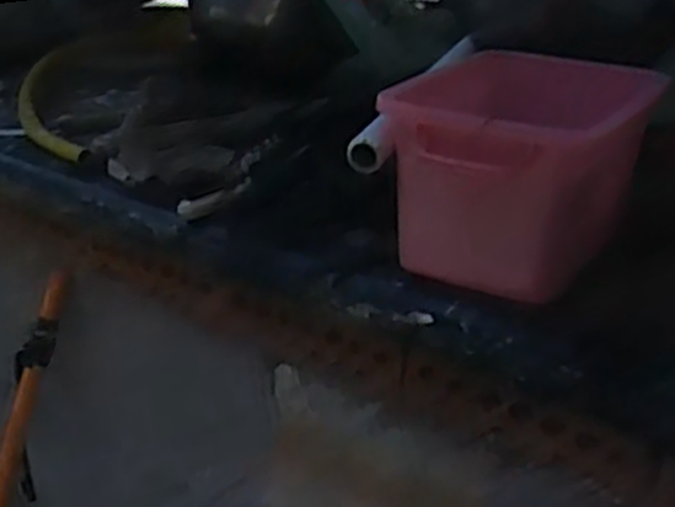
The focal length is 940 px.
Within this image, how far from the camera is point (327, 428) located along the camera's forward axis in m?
0.93

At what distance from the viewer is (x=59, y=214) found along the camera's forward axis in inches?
43.08

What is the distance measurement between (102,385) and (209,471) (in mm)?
178

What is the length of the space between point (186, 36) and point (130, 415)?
0.52 metres

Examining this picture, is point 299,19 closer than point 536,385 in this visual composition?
No

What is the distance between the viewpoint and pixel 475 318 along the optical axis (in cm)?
76.0

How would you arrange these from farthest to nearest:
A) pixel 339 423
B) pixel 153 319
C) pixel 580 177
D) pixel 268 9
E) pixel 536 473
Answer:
pixel 268 9 > pixel 153 319 > pixel 339 423 > pixel 536 473 > pixel 580 177

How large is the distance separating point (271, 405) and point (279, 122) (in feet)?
1.05

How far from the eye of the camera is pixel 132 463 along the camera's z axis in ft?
3.73

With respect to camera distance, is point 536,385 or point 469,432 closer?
point 536,385

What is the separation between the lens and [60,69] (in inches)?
51.79

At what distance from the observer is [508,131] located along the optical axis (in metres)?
0.69

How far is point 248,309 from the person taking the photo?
3.171 feet

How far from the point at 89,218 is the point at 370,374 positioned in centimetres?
37.6

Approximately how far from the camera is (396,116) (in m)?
0.76

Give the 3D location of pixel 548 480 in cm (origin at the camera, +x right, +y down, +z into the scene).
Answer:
(17.5, 18.8, 77.8)

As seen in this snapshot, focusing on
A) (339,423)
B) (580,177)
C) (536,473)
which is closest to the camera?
(580,177)

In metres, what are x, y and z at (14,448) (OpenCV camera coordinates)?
(-0.398, 0.240, 1.167)

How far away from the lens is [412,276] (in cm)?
80.5

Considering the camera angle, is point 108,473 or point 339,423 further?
point 108,473

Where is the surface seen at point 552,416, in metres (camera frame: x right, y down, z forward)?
(0.171, 0.130, 0.747)

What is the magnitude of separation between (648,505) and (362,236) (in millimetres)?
335

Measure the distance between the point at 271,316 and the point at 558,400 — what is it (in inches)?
12.78
